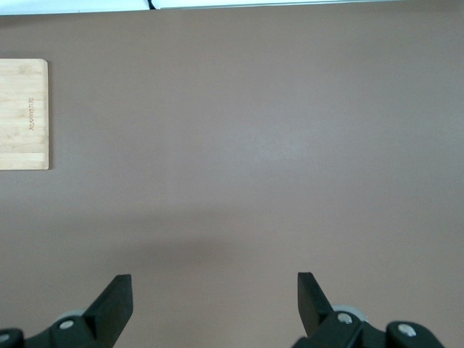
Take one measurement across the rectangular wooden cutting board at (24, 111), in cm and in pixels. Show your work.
True span ≈ 23.5 cm
Opposite edges: (24, 59), (24, 169)
Span in the image = 169 - 59 = 110 px
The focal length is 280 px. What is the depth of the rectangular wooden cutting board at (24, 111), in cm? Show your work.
Depth = focal length × true span / span in the image = 280 × 23.5 / 110 = 59.8 cm
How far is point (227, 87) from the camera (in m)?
0.62
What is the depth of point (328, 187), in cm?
61.9
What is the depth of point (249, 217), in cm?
61.9
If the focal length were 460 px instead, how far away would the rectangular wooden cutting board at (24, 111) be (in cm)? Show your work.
Depth = focal length × true span / span in the image = 460 × 23.5 / 110 = 98.3 cm
